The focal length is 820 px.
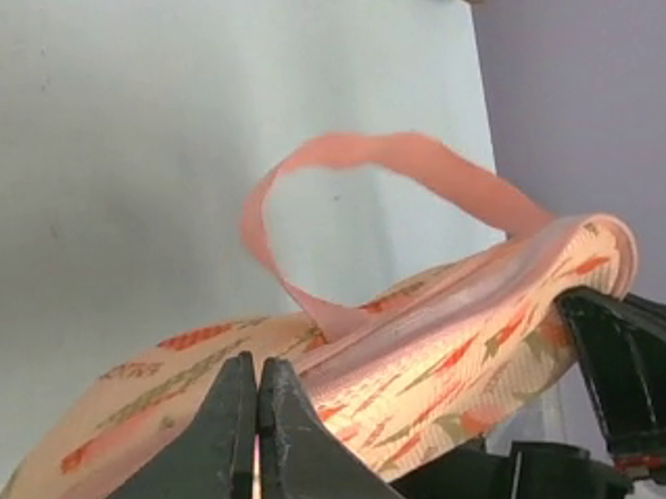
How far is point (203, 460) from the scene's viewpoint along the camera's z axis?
0.09 meters

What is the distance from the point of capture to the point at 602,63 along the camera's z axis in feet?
2.56

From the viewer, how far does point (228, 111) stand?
0.46 metres

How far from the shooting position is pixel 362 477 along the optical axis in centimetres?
9.1

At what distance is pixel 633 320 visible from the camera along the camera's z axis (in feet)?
1.22

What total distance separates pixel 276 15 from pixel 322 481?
447mm

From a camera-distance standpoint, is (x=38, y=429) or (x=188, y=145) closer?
(x=38, y=429)

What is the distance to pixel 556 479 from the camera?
21.82 inches

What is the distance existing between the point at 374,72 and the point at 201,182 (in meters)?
0.21

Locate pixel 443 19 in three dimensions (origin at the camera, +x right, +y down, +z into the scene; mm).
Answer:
(91, -195, 699)

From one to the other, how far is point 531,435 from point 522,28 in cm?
40.8

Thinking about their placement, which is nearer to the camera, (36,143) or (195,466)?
(195,466)

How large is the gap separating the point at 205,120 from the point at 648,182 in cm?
51.2

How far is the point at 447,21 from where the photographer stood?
2.305ft

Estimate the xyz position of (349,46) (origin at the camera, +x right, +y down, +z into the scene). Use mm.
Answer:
(10, -142, 571)

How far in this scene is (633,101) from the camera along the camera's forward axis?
779 mm

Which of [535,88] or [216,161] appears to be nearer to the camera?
[216,161]

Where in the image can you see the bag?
(426, 351)
